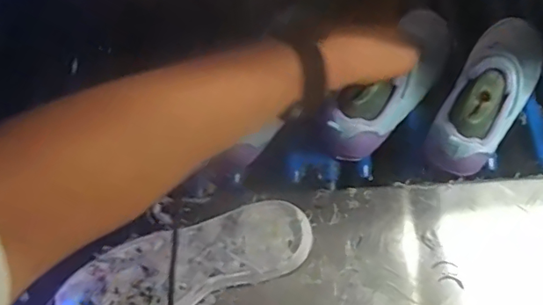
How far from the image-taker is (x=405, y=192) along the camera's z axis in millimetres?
495

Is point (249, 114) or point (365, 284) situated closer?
point (249, 114)

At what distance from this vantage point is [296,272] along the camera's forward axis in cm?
47.0

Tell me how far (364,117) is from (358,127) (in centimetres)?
1.3

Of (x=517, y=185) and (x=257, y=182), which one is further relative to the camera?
(x=257, y=182)

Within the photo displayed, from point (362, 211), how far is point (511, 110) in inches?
7.37

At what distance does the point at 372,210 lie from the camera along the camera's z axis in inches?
19.28

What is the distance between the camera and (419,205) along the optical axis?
487 mm

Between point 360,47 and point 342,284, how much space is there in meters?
0.214

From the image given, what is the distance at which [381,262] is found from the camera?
1.528ft

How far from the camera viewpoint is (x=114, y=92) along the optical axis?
31.9 centimetres

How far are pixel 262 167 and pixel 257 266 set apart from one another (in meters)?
0.139

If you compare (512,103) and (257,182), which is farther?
(257,182)

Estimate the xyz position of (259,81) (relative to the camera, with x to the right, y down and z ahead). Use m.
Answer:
(-0.007, -0.048, 0.350)

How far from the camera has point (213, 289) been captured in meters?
0.464

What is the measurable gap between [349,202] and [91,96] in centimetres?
26.9

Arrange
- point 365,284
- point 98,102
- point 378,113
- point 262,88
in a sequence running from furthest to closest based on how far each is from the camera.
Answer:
point 378,113, point 365,284, point 262,88, point 98,102

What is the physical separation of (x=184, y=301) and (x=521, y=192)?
340mm

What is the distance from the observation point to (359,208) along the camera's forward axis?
0.492 m

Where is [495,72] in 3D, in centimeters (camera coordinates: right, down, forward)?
(22.1, -7.9, 48.8)

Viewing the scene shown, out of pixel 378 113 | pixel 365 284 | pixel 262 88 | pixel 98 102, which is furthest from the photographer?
pixel 378 113

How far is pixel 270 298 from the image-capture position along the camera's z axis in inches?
18.14

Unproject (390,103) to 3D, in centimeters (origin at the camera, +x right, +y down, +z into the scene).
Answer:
(12.3, -5.1, 51.9)
